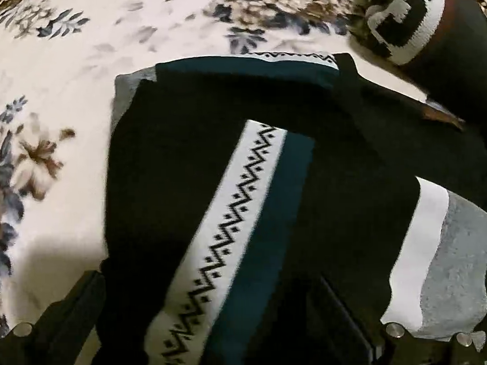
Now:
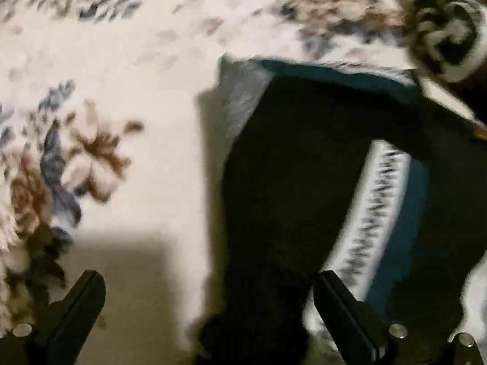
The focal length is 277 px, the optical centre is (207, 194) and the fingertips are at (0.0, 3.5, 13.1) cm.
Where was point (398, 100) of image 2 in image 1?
[320, 85]
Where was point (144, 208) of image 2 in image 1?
[70, 203]
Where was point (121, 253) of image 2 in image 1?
[52, 243]
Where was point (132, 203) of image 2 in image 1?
[61, 200]
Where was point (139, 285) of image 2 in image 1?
[63, 272]
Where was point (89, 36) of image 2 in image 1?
[43, 52]
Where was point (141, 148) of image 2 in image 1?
[72, 152]
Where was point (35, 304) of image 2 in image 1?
out of view
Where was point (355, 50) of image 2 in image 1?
[287, 41]
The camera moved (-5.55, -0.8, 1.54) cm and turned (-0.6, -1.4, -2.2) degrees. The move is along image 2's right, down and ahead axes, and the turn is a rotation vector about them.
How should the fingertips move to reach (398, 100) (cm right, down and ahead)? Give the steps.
Same point in image 1: (320, 85)
Lens distortion: too large to triangulate
Estimated depth ≈ 15.5 cm
Right of the camera ≈ 13.6 cm
Down from the camera ≈ -6.8 cm
Offset = (right, down, depth) − fingertips = (13.6, -6.8, 15.5) − (0.0, 3.5, 13.1) = (13.6, -10.3, 2.4) cm
Is that point where the fingertips would close? no
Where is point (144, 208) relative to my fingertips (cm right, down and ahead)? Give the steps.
Same point in image 1: (70, 203)
Lens distortion: too large to triangulate
Estimated depth ≈ 17.0 cm
Right of the camera = (x − centre x) × depth / focal length = (144 − 207) × 17.0 / 277 = -3.9 cm
Down from the camera = (y − centre y) × depth / focal length = (208 − 194) × 17.0 / 277 = 0.9 cm
Offset = (right, down, depth) − fingertips = (-3.9, 0.9, 17.0) − (0.0, 3.5, 13.1) = (-3.9, -2.6, 3.9) cm
Is that point where the fingertips would close? no
